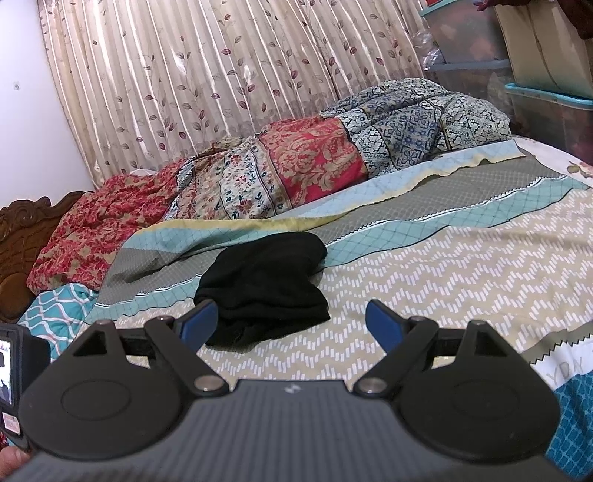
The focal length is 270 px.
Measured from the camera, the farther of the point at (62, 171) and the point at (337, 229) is the point at (62, 171).
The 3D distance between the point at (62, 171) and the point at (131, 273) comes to 0.990 metres.
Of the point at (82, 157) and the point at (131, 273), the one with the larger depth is the point at (82, 157).
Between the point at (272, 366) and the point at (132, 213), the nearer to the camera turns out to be the point at (272, 366).
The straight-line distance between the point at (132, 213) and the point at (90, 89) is 0.927 metres.
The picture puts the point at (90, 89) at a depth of 1.120 metres.
